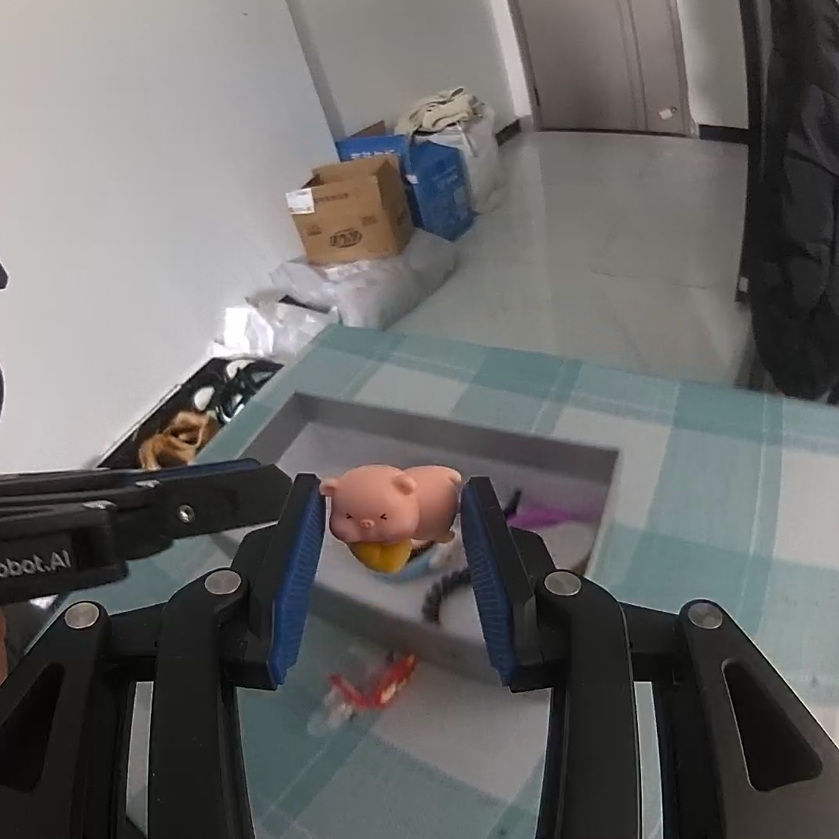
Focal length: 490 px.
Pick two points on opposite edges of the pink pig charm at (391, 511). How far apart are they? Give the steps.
Actual size ≈ 1.9 cm
Edges: (391, 467), (391, 543)
Apparent size = 543 − 467 = 76 px
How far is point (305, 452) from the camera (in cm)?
28.9
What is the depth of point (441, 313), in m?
1.19
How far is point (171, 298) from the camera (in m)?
1.05
